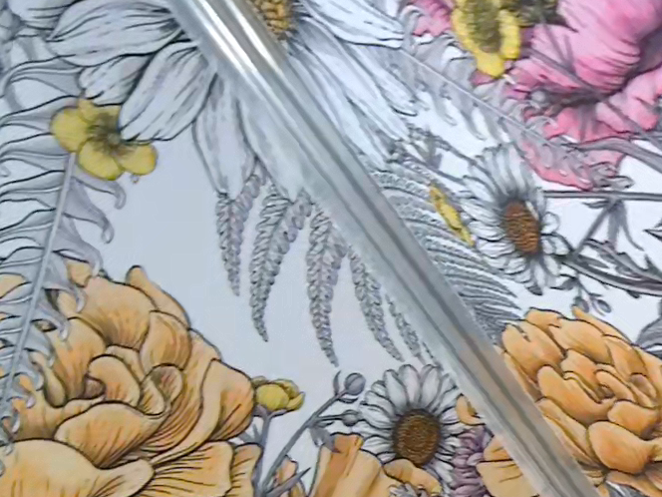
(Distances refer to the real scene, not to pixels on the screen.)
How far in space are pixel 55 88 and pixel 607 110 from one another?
43.2 centimetres

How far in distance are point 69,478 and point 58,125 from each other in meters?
0.255

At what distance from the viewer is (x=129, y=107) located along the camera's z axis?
2.120 feet

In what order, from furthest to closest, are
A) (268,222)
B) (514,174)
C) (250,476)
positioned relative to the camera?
(268,222) → (250,476) → (514,174)

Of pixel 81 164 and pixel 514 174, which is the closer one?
pixel 514 174

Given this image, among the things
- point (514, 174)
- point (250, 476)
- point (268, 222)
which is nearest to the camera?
point (514, 174)

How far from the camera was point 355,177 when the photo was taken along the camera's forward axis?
2.206 ft

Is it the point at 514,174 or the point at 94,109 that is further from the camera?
the point at 94,109

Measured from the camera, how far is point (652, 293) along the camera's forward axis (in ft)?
1.479

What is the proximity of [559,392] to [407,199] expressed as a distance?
0.231 metres

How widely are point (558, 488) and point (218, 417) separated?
1.206ft

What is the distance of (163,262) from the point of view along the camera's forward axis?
0.629 m

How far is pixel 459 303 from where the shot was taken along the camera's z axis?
0.677m

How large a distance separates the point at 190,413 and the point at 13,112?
0.246m

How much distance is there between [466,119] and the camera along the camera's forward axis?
0.517 metres

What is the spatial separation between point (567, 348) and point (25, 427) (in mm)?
431

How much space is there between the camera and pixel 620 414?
22.51 inches

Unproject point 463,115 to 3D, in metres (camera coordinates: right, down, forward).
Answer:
(0.101, -0.091, 0.515)

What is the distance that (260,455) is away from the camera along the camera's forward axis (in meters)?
0.621

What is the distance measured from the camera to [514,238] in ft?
1.803

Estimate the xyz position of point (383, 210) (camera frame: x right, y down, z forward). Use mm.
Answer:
(54, -32, 672)

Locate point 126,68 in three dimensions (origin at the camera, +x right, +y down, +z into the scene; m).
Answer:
(-0.151, -0.128, 0.652)
